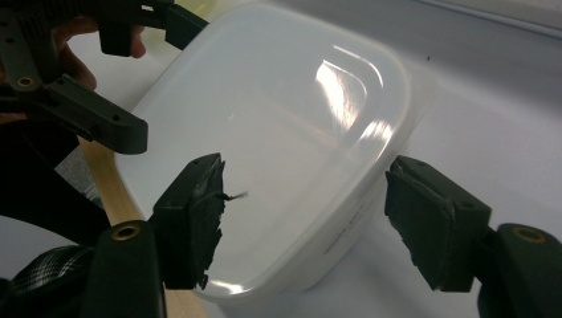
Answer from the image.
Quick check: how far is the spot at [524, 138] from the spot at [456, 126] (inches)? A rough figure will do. roughly 1 in
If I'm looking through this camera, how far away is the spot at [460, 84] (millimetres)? Approximately 166 mm.
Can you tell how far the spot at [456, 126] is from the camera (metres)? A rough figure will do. The spot at [456, 126] sits about 0.16 m away.
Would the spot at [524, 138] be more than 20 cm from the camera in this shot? No.
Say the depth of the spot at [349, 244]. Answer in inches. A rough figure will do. It's 6 in away.
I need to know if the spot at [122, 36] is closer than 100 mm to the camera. No.
